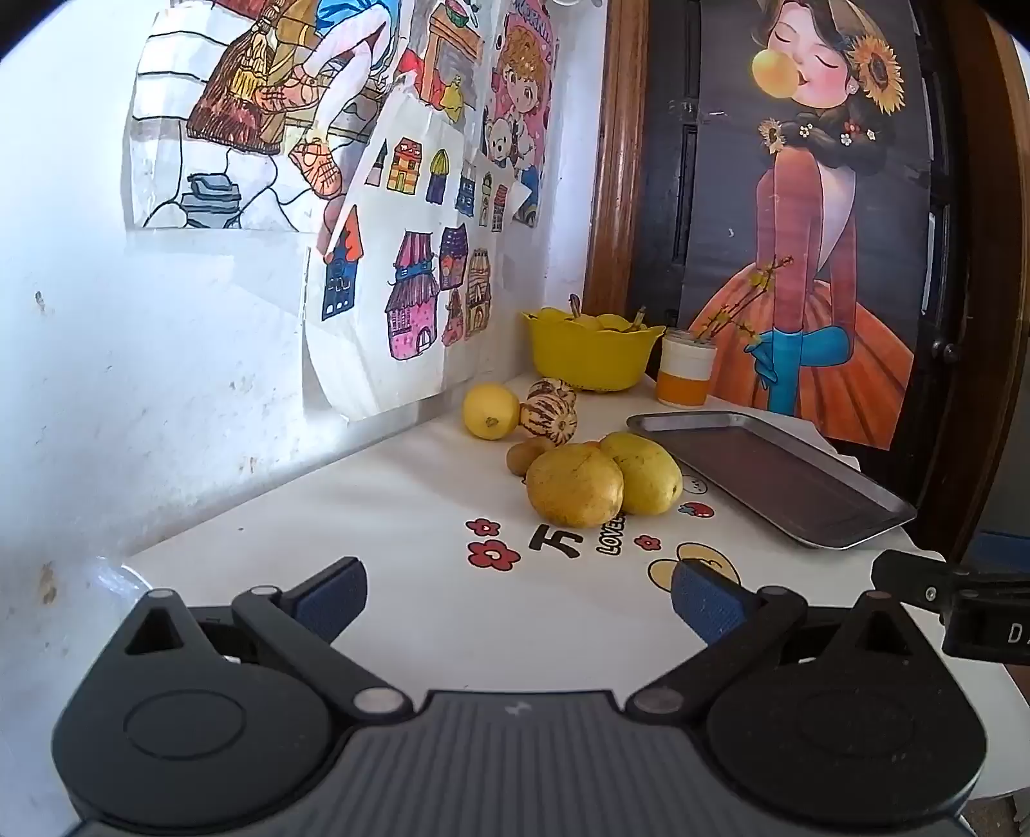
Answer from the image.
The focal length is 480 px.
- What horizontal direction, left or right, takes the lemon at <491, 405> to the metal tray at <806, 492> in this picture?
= right
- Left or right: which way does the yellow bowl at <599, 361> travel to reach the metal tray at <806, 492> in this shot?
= right
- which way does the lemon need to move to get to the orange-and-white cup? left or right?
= right
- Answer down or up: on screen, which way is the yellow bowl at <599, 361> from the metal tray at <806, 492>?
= up
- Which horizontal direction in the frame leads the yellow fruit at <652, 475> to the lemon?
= left
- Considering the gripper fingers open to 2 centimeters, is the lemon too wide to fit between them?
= yes
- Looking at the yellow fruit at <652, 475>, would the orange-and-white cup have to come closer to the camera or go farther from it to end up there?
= closer
